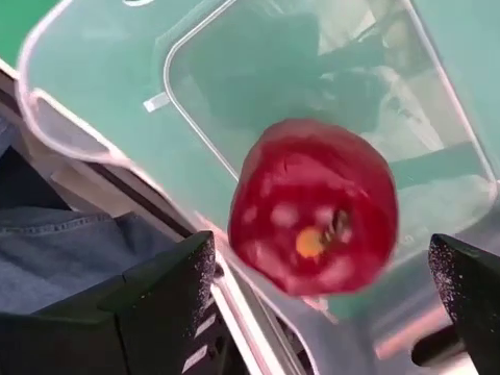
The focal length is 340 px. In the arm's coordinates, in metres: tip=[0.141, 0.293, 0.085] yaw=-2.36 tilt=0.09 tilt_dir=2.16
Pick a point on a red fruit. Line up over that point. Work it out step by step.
Red fruit: pixel (313, 206)
Spot straight below the gripper: (325, 243)
Offset right in the picture ≈ -0.004 m
Offset up in the picture ≈ 0.013 m
Picture right, in the arm's axes = (cos(yaw), sin(yaw)) = (cos(-2.36), sin(-2.36)) = (-0.710, -0.704)
Picture up, in the arm's axes = (-sin(yaw), cos(yaw)) = (0.704, -0.710)
Move = offset right * picture right + offset up * picture up = -0.004 * (-0.710, -0.704) + 0.013 * (0.704, -0.710) = (0.012, -0.006) m
Target = tip + move = (0.141, 0.293) + (0.012, -0.006) = (0.153, 0.287) m
Length of the move = sqrt(0.012^2 + (-0.006)^2) = 0.013 m
Lined up already (within 0.02 m)? 0.013 < 0.02, so yes
